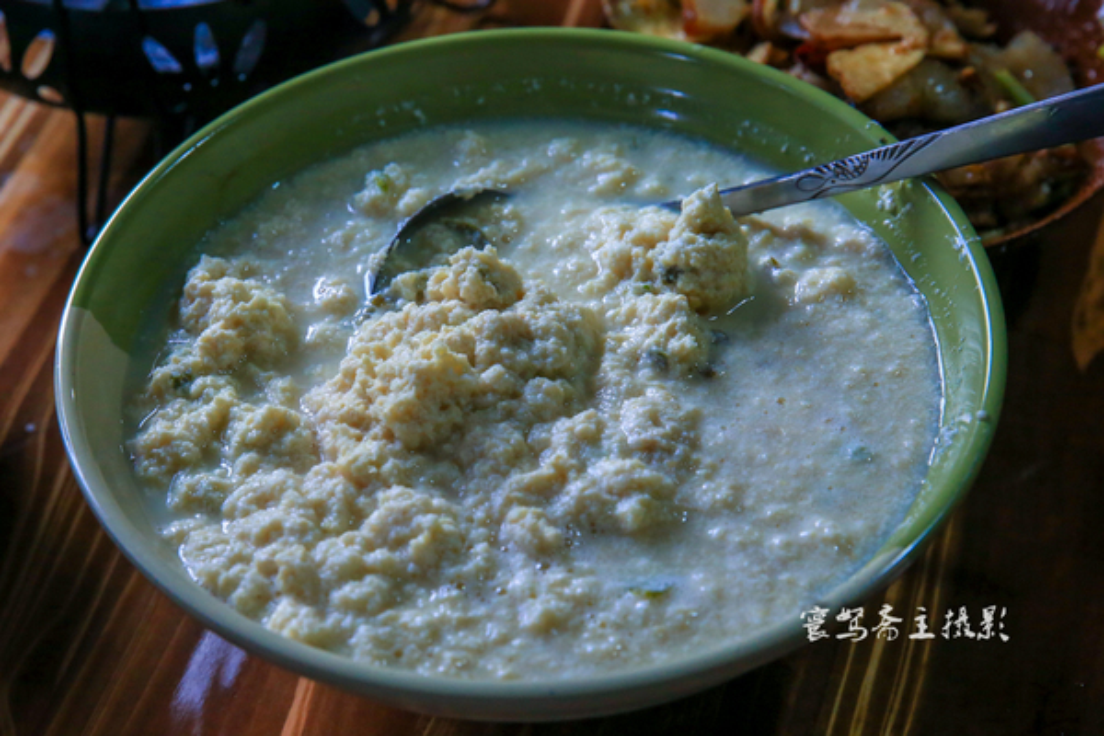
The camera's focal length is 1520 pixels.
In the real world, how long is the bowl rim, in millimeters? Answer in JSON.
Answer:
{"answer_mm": 196}
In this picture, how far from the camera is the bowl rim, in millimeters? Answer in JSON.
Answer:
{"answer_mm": 311}
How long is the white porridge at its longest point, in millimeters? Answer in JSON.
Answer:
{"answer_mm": 196}
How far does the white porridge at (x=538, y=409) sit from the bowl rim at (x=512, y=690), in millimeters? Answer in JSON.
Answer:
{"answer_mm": 81}
